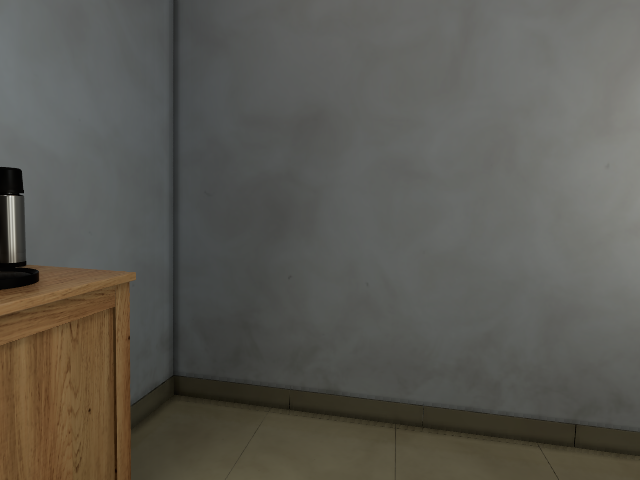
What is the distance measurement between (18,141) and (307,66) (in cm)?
116.4

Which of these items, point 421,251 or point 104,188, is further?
point 421,251

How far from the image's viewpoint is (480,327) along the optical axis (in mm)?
1790

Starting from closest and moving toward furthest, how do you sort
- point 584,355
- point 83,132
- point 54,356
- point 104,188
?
1. point 54,356
2. point 83,132
3. point 104,188
4. point 584,355

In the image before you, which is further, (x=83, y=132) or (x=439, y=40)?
(x=439, y=40)

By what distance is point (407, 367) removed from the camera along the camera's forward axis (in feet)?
6.123

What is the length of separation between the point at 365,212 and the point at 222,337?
94.1 centimetres

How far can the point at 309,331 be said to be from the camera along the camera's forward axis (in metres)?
1.946

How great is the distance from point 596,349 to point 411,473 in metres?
0.926

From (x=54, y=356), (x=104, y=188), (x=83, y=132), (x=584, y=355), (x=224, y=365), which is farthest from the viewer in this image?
(x=224, y=365)

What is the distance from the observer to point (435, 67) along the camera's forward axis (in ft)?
5.728

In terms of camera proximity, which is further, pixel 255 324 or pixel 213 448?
pixel 255 324

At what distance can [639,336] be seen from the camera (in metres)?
1.669

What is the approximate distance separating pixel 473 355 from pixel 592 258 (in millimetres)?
631

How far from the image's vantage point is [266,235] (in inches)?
76.87

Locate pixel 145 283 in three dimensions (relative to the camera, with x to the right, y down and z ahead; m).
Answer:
(-0.786, 0.196, 1.843)

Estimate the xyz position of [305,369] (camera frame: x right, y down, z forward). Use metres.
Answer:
(-0.070, 0.621, 1.964)

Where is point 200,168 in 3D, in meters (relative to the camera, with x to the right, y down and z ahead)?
(-0.582, -0.348, 1.994)

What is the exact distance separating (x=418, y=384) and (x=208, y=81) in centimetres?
172.2

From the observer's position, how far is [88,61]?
1.456m

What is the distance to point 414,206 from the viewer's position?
5.927 feet

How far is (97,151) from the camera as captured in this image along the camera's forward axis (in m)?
1.519

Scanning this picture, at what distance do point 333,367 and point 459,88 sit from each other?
136.6 centimetres
